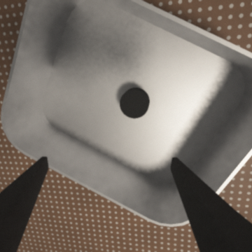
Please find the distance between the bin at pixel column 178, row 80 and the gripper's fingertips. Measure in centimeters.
About 17.0 cm straight-line.
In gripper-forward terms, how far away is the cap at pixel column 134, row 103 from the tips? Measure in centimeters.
13.4 cm forward.
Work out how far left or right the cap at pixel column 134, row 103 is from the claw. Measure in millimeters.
Estimate: 31 mm to the right.
